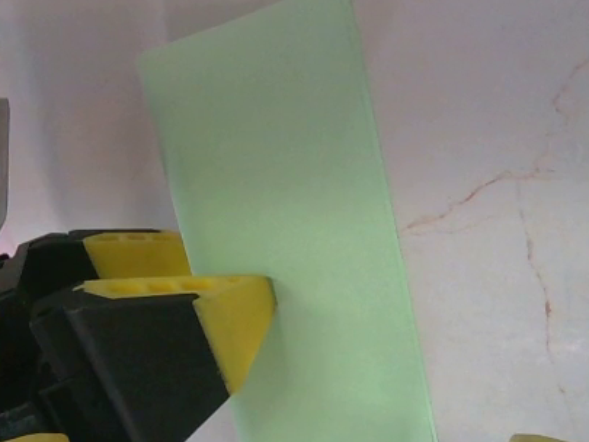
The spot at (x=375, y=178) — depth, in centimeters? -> 17.3
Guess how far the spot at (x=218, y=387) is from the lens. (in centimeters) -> 17.8
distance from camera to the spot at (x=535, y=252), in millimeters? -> 142
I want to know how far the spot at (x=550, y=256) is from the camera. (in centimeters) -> 14.0
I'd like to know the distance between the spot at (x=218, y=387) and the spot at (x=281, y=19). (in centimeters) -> 11.7
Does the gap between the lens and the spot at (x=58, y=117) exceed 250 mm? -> yes
